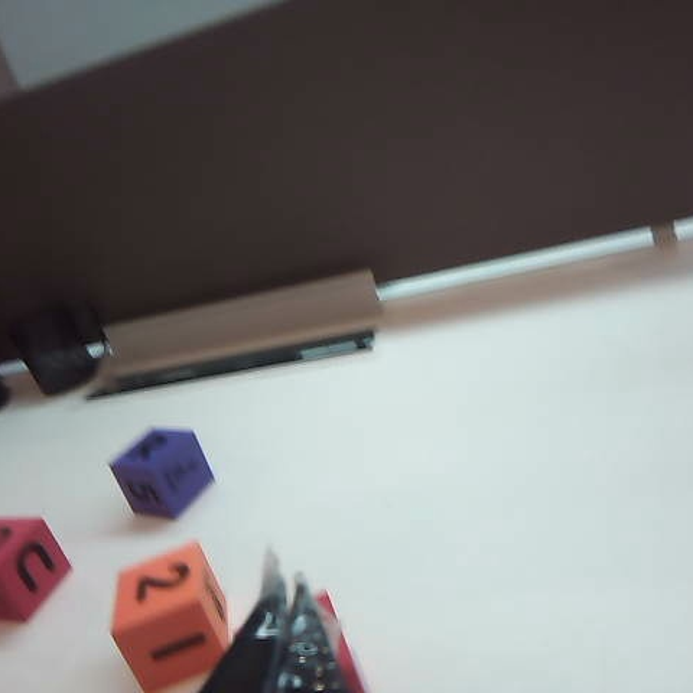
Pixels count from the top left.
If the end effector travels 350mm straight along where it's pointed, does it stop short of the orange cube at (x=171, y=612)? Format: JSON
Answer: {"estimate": false}
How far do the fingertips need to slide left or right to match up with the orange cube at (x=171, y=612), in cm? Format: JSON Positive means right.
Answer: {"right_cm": -9.2}
